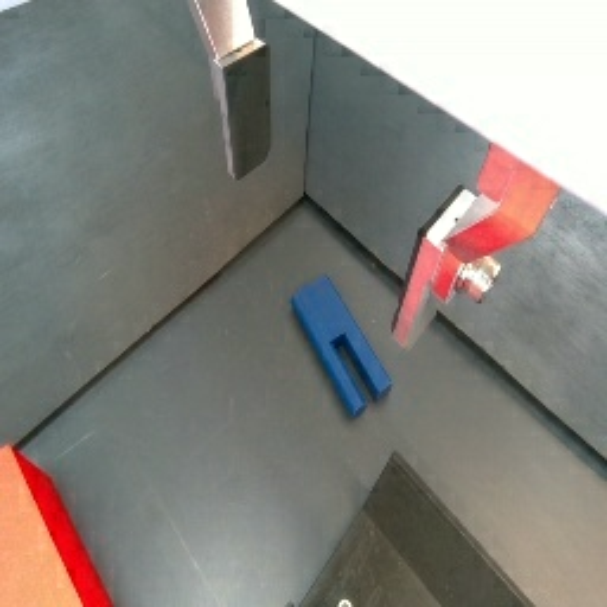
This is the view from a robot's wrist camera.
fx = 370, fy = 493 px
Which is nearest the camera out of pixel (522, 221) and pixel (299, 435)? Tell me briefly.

It's pixel (522, 221).

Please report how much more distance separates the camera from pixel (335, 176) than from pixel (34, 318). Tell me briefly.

It's 10.6 cm deeper.

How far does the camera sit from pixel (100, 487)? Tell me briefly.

Around 27.5 cm.

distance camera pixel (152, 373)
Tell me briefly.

It's about 31.9 cm away.

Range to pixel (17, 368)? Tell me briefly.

Roughly 28.1 cm.

